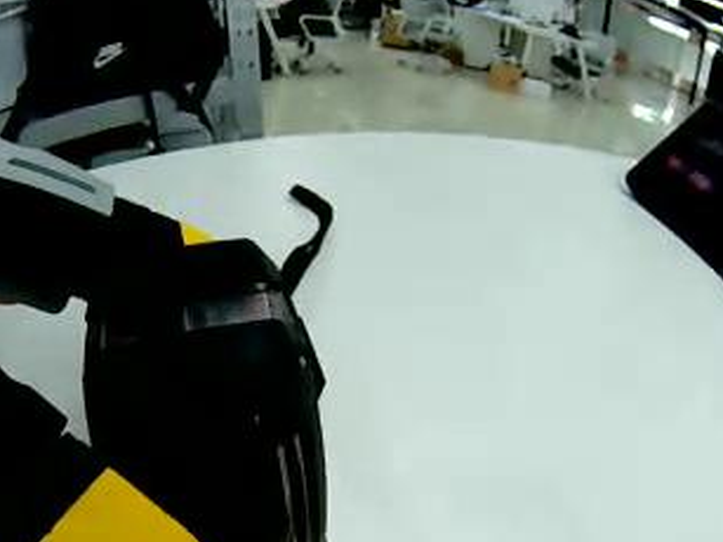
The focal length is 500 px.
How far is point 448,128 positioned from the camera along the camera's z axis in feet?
8.60

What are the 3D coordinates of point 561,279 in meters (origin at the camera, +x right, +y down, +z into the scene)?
(0.113, -0.001, 0.270)

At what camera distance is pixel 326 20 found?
11.153 ft

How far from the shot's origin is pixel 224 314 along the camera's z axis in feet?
0.28

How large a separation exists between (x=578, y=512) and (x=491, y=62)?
165.31 inches

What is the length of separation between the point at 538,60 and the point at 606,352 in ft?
13.70

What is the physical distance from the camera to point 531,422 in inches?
7.11

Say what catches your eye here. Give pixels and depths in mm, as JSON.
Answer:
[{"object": "tape measure", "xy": [250, 347], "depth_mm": 82}]

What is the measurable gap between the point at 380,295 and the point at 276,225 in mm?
86

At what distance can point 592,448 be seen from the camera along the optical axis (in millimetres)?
174

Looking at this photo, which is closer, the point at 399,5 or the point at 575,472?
the point at 575,472

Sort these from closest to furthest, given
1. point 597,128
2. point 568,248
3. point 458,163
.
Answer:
point 568,248, point 458,163, point 597,128

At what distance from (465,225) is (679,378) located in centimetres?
15.2

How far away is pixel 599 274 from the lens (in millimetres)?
282

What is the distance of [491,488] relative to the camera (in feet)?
0.51

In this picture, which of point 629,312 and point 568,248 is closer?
point 629,312

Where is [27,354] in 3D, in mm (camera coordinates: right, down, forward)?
(-154, 31, 192)

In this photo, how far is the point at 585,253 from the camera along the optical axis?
301 millimetres
